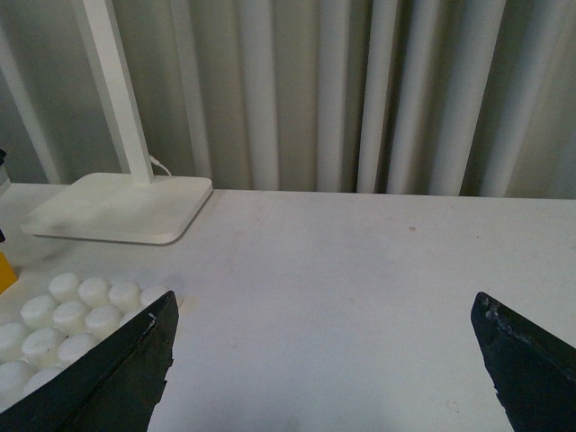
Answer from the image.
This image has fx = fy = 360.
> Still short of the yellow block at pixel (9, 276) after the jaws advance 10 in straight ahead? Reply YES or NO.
NO
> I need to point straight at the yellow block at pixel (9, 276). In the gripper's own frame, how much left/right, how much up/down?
left 29.3 cm; down 16.1 cm
